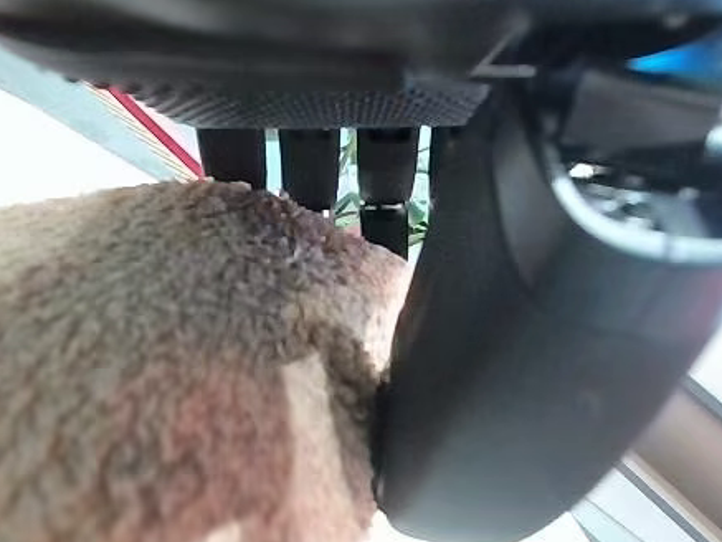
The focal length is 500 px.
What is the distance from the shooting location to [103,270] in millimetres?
70

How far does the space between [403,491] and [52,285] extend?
5.8 cm

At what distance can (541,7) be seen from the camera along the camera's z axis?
0.156 ft

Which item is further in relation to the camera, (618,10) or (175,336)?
(175,336)

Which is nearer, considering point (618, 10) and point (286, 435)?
point (618, 10)

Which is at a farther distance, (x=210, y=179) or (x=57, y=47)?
(x=210, y=179)

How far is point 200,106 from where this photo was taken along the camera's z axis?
74 mm

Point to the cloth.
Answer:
[58, 404]

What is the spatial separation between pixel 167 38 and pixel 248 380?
4.6 centimetres

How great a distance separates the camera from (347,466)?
0.080 metres

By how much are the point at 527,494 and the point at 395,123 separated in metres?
0.057

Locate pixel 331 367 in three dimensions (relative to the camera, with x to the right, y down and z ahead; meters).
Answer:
(-0.005, 0.016, 0.083)

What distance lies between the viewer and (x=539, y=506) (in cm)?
7.1

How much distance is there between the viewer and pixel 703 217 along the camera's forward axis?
51mm

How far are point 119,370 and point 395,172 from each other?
0.098 m

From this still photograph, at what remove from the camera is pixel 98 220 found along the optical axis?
76 millimetres

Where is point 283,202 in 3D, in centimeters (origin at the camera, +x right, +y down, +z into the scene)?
(-1.5, -1.4, 9.8)

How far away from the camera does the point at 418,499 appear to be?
0.074 m
